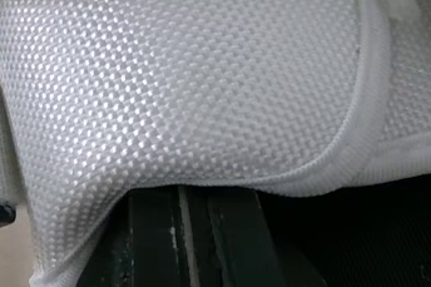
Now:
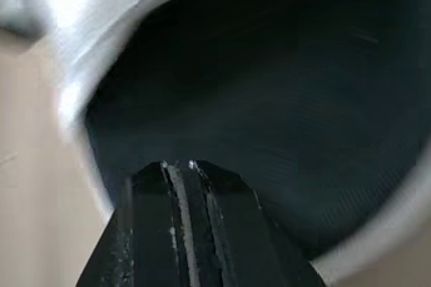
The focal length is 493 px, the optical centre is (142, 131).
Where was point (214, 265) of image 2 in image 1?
on the gripper
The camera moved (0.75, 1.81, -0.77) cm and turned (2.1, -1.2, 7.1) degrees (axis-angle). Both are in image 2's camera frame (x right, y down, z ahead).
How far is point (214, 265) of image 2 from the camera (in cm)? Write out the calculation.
In image 1: it moves with the camera, so can't triangulate
Depth by eye ~ 6.1 cm
